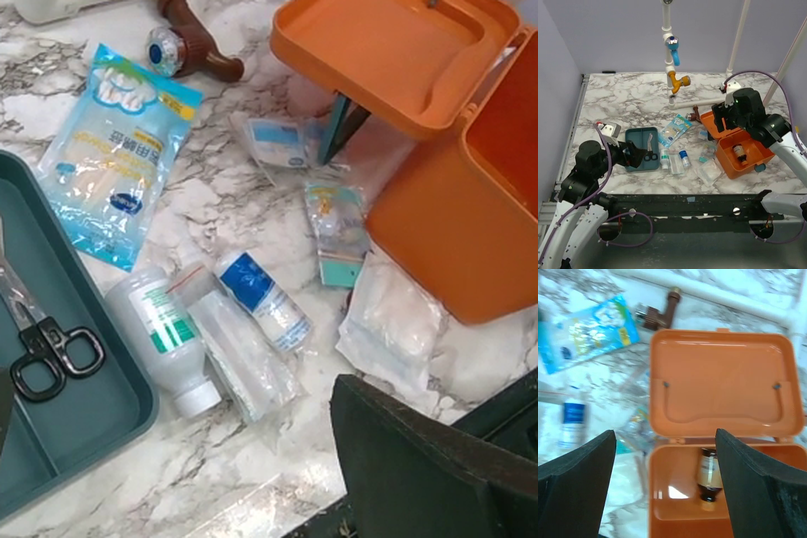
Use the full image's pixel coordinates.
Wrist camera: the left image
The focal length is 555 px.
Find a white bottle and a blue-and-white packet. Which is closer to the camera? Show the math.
White bottle: at (170, 338), depth ~ 35.2 cm
Blue-and-white packet: at (114, 150), depth ~ 41.9 cm
Compare the depths: 35.2 < 41.9
Answer: white bottle
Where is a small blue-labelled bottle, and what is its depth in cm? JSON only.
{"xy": [263, 297], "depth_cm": 40.7}
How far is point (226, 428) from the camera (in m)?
0.393
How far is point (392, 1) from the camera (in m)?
0.492
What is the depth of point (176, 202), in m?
0.441
